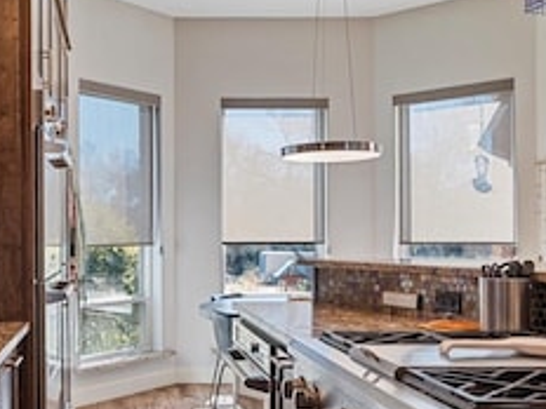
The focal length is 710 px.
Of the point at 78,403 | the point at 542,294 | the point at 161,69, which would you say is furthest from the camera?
the point at 161,69

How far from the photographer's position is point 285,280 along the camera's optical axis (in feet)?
19.7

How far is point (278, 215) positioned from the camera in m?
6.09

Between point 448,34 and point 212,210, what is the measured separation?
2275 mm

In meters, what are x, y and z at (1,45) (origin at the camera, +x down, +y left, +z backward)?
(-0.54, 0.92, -2.29)

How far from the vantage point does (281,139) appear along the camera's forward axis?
6118 mm

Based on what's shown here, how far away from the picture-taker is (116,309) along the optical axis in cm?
534

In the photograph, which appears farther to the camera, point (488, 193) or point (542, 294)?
point (488, 193)

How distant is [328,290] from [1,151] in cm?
163

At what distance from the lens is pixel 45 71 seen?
274 cm

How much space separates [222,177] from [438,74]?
186 centimetres

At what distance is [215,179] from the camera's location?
5.91 metres

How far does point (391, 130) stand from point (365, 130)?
0.66ft

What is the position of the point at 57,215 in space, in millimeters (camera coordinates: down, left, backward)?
(43, 912, -2876)

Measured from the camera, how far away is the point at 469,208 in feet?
19.6

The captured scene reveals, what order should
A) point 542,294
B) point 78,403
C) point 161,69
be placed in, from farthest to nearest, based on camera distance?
point 161,69
point 78,403
point 542,294

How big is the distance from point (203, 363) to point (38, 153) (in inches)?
148

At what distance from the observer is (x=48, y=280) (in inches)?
101

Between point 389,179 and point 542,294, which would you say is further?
point 389,179

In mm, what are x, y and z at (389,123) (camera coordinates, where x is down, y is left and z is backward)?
(-653, -889, -6203)

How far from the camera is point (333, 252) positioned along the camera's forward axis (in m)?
6.11

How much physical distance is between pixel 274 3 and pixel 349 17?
77 cm
